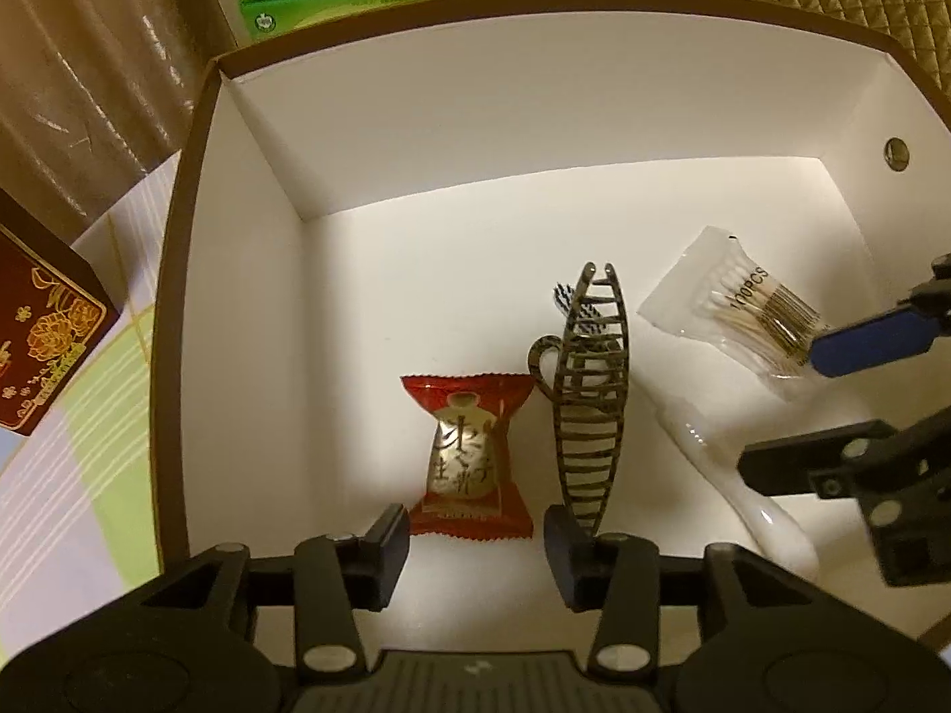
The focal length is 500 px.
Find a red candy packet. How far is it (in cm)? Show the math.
Position in the image: (470, 501)
Endpoints: (467, 376), (467, 538)
Apparent size = 538 - 376 = 162 px
Actual size ≈ 6.3 cm
Distance from the camera = focal length · actual size / apparent size = 500 · 6.3 / 162 = 19.4 cm
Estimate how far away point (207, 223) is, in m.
0.136
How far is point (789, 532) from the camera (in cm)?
18.8
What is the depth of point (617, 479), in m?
0.205
